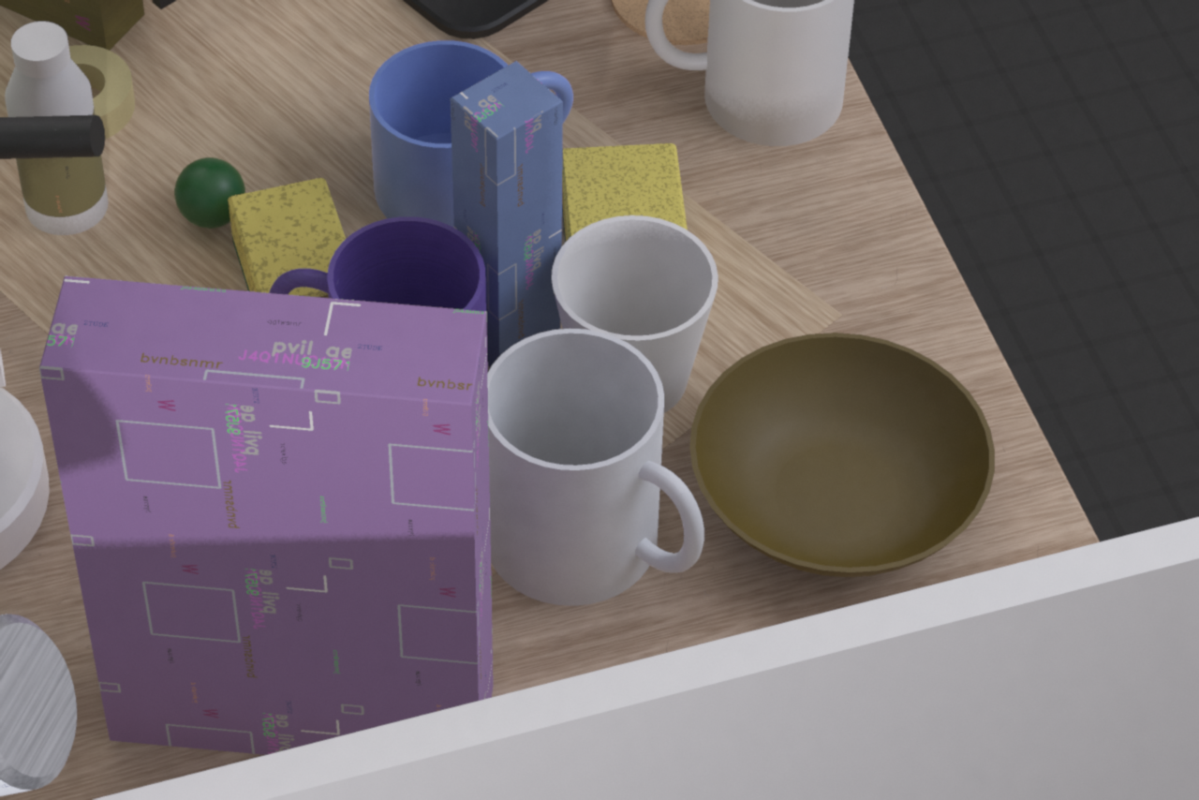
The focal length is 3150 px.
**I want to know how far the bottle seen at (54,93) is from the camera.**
About 1.70m

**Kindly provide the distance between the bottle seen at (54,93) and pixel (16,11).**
About 0.21m

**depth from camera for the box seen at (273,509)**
About 1.40m

